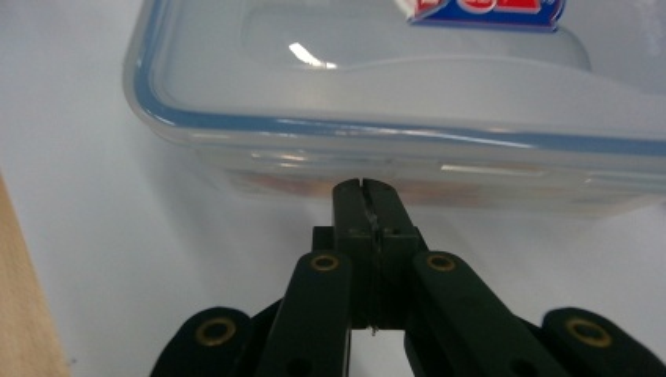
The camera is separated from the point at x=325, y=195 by 15.0 cm.
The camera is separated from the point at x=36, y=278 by 13.7 cm.
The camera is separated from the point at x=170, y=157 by 15.7 cm.
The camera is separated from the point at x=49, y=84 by 16.8 cm.
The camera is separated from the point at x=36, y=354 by 12.8 cm.
